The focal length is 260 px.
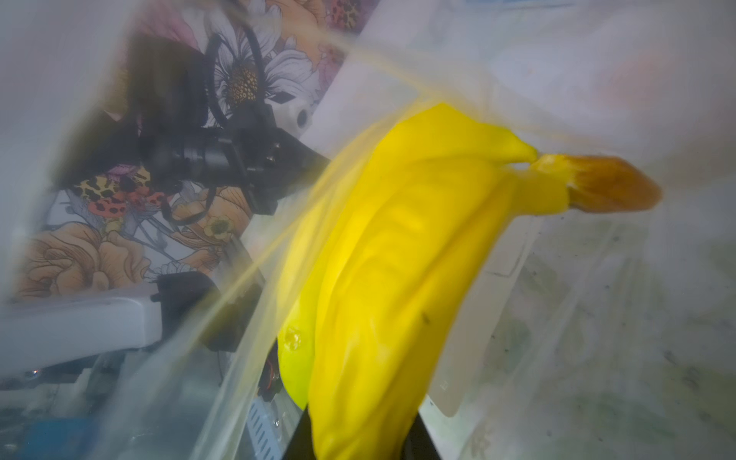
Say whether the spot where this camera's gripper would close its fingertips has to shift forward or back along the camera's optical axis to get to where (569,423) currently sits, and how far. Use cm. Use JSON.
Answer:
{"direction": "forward", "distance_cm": 6.7}

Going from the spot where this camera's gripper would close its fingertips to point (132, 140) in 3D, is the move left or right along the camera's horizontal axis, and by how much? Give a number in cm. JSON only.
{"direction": "left", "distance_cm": 22.6}

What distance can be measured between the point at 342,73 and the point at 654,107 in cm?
50.8

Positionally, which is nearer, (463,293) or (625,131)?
(463,293)

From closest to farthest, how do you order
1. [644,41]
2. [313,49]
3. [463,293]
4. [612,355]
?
1. [463,293]
2. [612,355]
3. [644,41]
4. [313,49]

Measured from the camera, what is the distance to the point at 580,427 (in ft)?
0.521

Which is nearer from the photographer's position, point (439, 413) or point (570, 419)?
point (570, 419)

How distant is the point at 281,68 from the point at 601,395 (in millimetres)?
670

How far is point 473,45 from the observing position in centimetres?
33.6

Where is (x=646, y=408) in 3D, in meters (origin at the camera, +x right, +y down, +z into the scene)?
(0.163, 0.088, 0.146)

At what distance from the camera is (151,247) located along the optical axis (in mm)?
536

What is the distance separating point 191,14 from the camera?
45.1 cm

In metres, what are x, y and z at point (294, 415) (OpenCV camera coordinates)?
(-0.075, 0.184, 0.290)

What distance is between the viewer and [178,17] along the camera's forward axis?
0.444m

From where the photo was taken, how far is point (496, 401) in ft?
0.620

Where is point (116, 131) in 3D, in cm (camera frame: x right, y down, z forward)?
(-23.4, -9.8, 24.6)

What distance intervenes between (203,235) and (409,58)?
0.536 metres

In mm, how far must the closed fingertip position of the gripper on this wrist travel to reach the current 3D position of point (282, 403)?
268

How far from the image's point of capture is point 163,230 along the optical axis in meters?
0.538

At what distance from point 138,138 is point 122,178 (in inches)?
12.33

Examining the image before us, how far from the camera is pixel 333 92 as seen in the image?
0.552 m

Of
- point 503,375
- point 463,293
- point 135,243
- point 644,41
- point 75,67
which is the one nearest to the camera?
point 463,293

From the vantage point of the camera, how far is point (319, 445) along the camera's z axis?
60 mm

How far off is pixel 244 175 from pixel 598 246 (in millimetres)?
309

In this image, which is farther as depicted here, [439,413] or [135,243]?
[135,243]

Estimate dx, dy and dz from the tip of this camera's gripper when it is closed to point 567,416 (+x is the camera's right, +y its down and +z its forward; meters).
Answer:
(0.131, 0.054, 0.069)

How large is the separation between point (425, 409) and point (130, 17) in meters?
0.660
